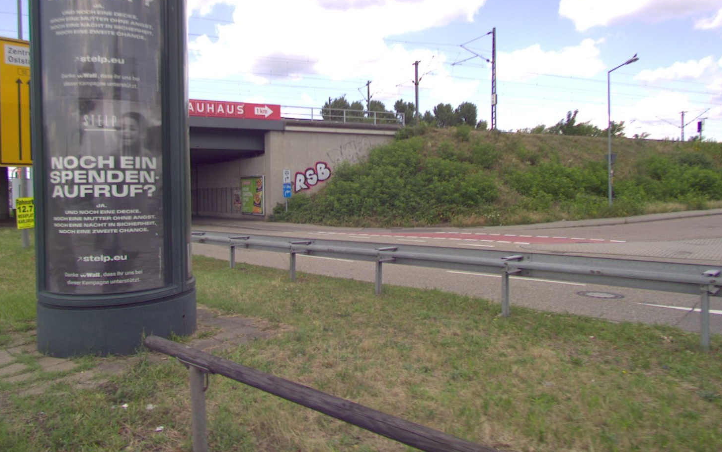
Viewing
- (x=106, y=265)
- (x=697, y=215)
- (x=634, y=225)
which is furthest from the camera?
(x=697, y=215)

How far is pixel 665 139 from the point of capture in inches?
2084

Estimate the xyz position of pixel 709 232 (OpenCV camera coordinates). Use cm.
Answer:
(1537, 21, 2337)

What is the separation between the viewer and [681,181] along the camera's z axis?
40.7m

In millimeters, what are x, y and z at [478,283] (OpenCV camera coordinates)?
(2321, 1111, 10186)

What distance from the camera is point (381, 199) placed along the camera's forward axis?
95.6 ft

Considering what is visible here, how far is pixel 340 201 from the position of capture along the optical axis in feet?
96.3

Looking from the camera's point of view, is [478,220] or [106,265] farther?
[478,220]

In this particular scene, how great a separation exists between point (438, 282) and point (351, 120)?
26.8 meters

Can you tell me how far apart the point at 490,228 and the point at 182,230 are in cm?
2404

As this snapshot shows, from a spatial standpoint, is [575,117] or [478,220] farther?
[575,117]

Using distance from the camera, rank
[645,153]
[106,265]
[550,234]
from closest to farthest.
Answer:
1. [106,265]
2. [550,234]
3. [645,153]

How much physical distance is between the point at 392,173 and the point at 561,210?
34.7 ft

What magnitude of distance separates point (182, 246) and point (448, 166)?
89.5 feet

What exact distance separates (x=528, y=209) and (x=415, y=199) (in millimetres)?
6432

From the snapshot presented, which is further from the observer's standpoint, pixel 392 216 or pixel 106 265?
pixel 392 216

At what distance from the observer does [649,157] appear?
4782 cm

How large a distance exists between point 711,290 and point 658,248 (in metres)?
13.8

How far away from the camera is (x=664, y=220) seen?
29.0 metres

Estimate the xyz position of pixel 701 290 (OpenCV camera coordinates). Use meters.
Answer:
(3.51, 0.64, 5.49)

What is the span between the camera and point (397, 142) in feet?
122

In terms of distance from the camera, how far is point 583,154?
144ft

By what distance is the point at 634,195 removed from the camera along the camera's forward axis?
110 feet
